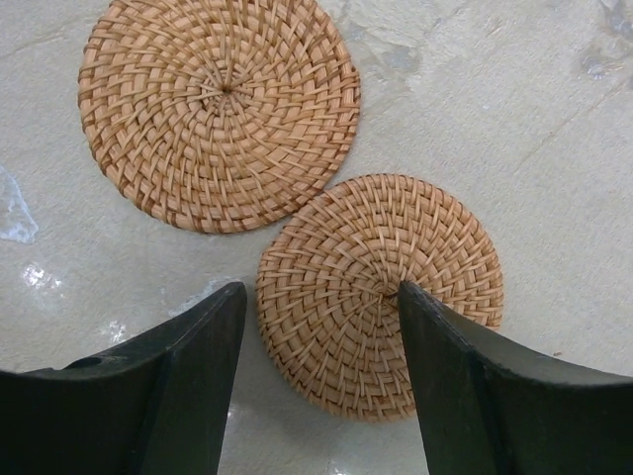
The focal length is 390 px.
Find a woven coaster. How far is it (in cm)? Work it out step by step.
Location: (219, 104)
Edge pixels: (81, 116), (357, 116)
Apparent span = 357 − 81 = 276 px
True span ≈ 10.7 cm
Distance = focal length × true span / apparent span = 390 × 10.7 / 276 = 15.1 cm
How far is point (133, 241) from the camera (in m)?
0.151
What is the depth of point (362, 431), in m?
0.158
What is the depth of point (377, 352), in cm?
15.5
